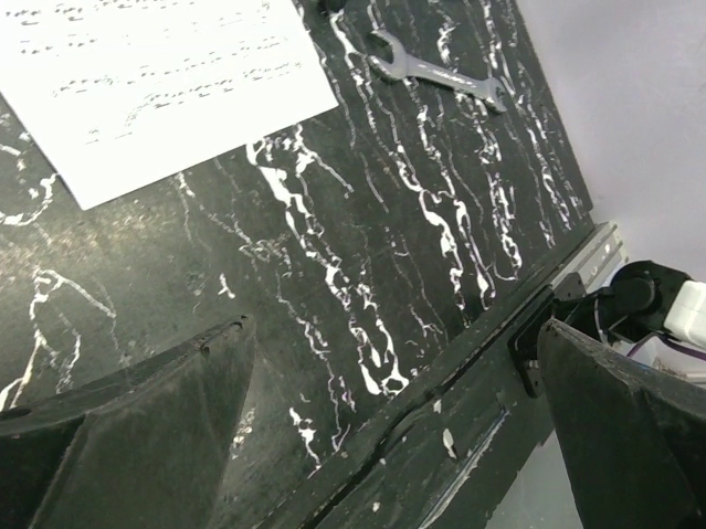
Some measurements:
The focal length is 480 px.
**If we only count the gripper's forward direction, how far is the silver wrench from the fingertips (millimetres)?**
Still 357 millimetres.

